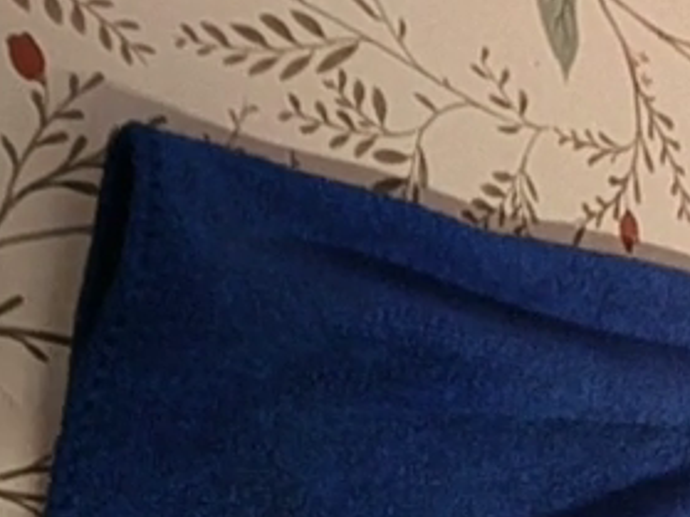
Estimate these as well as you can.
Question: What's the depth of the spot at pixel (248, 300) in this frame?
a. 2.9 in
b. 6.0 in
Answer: b

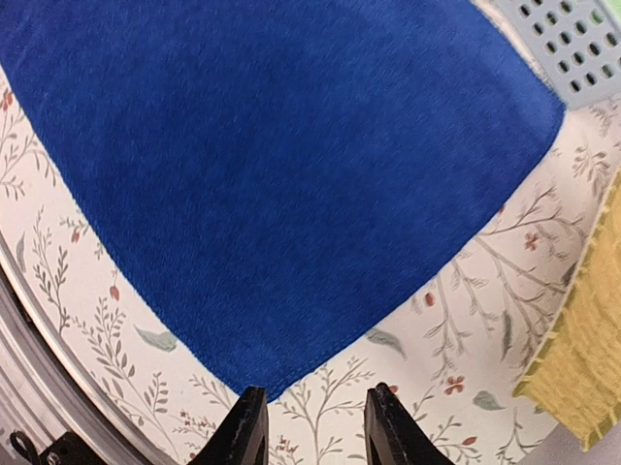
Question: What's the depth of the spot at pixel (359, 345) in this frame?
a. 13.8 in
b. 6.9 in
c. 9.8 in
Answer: b

